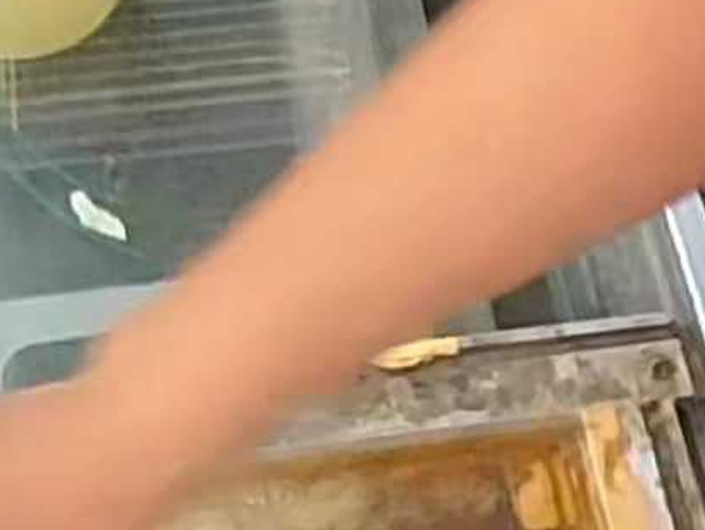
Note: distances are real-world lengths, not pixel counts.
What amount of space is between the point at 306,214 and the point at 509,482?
23.1 centimetres

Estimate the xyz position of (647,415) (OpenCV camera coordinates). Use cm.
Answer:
(11.8, 6.0, 54.6)

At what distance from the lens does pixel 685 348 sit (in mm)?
560

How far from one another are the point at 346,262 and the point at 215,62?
30.0cm

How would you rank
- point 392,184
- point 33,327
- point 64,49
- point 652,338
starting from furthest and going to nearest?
1. point 64,49
2. point 652,338
3. point 33,327
4. point 392,184

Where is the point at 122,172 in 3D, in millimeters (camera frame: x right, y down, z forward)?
(-104, -42, 605)

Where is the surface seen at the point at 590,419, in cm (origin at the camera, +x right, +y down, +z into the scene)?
(9.4, 6.1, 53.9)

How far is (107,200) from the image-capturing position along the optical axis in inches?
23.59

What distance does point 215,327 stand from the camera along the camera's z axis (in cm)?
37.0

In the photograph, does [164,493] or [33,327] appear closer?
[164,493]

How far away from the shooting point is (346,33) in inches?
25.48

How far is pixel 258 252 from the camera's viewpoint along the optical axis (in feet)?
1.20

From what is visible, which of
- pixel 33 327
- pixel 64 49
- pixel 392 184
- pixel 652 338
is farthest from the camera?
pixel 64 49

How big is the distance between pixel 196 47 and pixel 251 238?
289 millimetres

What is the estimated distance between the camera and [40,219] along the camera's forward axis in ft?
1.94

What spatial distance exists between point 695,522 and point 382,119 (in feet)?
0.85

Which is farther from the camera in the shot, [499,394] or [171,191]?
[171,191]

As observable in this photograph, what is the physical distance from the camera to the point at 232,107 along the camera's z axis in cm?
62.4

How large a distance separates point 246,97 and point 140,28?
64 mm

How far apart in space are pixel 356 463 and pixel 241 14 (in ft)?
0.76

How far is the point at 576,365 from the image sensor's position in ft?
1.80

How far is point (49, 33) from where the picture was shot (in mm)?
622

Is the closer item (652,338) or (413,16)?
(652,338)
